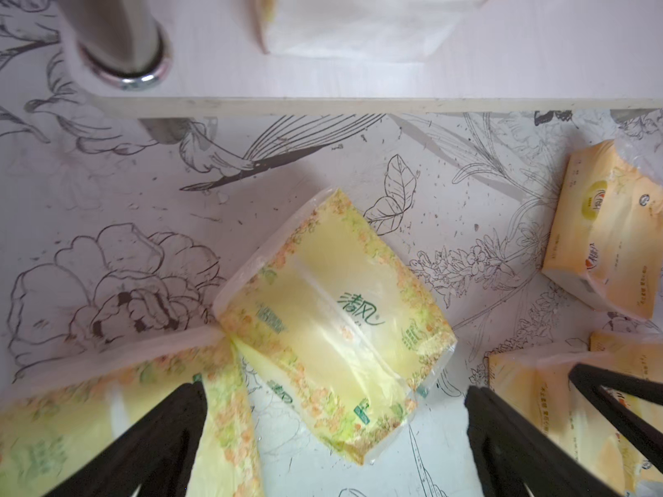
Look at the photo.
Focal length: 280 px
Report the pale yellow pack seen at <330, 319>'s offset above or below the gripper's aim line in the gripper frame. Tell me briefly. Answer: Move the gripper 21 mm down.
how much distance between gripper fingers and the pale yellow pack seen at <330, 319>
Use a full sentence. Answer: The pale yellow pack seen at <330, 319> sits 66 mm from the gripper's fingertips.
